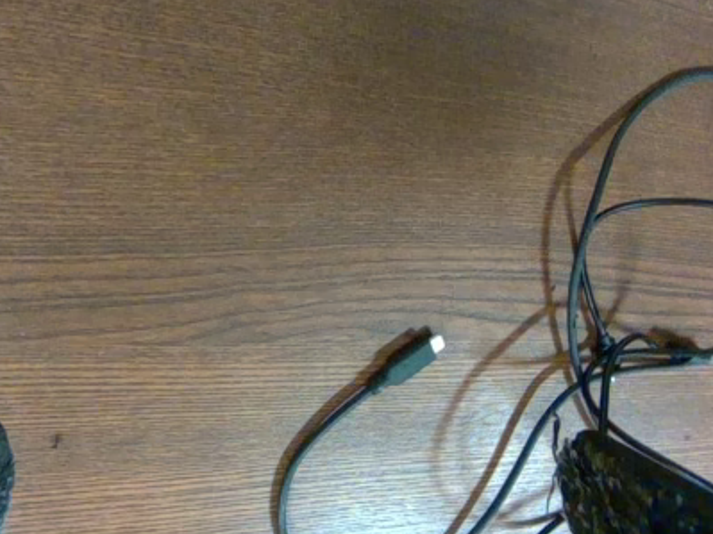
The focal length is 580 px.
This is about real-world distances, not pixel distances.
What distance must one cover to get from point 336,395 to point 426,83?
0.465ft

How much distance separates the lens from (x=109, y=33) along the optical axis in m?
0.200

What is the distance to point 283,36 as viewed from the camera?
22.7cm

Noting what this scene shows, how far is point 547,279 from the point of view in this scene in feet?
0.963

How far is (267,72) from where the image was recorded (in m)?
0.226

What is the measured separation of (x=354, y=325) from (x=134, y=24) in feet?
0.488

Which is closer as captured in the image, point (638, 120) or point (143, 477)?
point (143, 477)

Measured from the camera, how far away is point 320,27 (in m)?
0.233

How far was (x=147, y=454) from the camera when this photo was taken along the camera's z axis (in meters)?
0.223

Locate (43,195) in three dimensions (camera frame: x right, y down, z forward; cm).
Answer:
(-11.2, -2.6, 19.8)

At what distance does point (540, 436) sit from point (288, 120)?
20.0 centimetres

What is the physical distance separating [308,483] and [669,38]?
284 mm

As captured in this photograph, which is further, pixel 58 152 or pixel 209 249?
pixel 209 249

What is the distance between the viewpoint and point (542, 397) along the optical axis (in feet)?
0.986

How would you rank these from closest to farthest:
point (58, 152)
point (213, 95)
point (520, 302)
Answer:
point (58, 152), point (213, 95), point (520, 302)

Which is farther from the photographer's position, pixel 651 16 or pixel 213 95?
pixel 651 16

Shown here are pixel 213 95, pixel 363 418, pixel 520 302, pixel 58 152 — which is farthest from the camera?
pixel 520 302

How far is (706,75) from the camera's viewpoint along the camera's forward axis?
1.052 ft

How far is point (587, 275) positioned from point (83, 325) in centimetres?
23.7

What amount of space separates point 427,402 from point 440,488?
4.4 cm

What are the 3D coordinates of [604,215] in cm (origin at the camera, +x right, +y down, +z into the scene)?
(12.4, -2.6, 30.3)

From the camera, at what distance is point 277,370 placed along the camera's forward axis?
0.242 m

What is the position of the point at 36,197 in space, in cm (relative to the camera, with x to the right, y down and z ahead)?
(-11.5, -2.5, 19.7)
